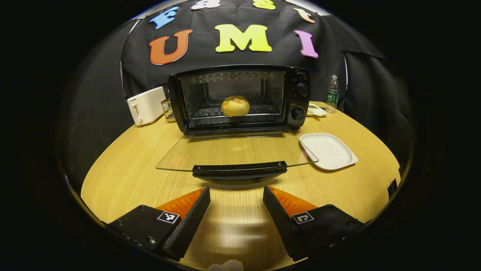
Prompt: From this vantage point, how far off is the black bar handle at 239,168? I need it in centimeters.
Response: 15.5 centimeters

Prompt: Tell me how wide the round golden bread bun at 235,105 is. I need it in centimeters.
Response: 6.5 centimeters

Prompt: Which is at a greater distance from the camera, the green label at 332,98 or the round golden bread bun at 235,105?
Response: the green label

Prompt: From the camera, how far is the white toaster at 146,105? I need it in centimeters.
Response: 35.1 centimeters

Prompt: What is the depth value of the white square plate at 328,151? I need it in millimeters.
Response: 224 millimeters

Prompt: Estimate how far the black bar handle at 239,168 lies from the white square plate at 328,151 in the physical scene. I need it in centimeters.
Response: 22.0 centimeters

